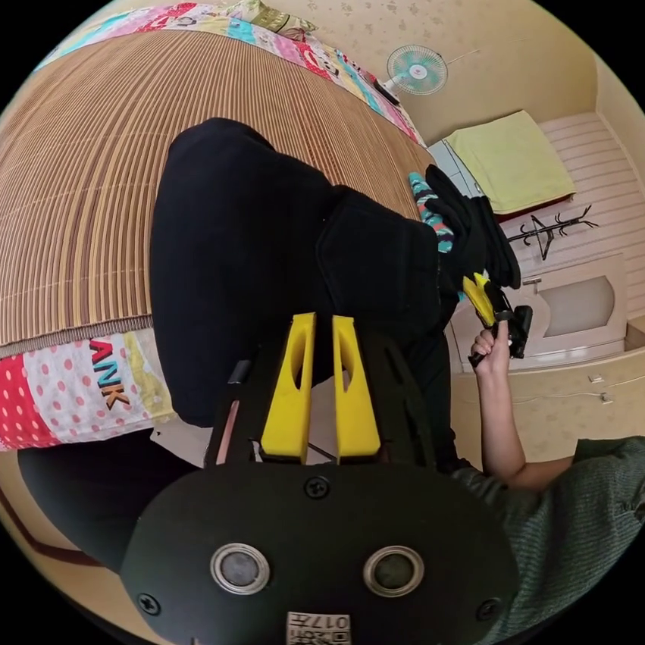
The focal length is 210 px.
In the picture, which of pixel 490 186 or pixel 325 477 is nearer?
pixel 325 477

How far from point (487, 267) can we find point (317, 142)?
77.7 centimetres

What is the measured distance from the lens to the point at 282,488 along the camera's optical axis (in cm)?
4.6

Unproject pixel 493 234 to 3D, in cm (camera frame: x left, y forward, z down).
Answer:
(-70.8, 67.3, -36.3)

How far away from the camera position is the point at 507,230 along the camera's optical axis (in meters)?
1.622

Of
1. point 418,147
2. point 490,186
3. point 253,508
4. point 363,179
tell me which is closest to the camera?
point 253,508

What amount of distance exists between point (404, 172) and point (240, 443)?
900 mm

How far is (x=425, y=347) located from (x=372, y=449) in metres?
0.543

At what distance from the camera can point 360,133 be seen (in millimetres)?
505

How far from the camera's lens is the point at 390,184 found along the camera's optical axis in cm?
53.9

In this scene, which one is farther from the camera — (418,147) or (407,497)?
(418,147)

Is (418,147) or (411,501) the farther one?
(418,147)

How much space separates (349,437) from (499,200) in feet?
8.136

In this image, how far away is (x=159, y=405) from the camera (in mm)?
167

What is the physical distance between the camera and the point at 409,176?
66.1 centimetres

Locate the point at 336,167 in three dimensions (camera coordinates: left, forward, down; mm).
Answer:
(-28, 383, -327)

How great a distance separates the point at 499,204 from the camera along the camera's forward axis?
4.708 ft

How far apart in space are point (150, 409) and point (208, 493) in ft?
0.616

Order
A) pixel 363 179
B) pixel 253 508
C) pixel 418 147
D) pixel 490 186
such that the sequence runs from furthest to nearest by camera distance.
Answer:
pixel 490 186 > pixel 418 147 > pixel 363 179 > pixel 253 508

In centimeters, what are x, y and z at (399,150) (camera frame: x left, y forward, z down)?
(-32.1, 69.0, -71.9)

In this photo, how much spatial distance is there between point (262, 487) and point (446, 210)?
778 millimetres

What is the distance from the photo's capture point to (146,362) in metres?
0.154

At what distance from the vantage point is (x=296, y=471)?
0.163 ft
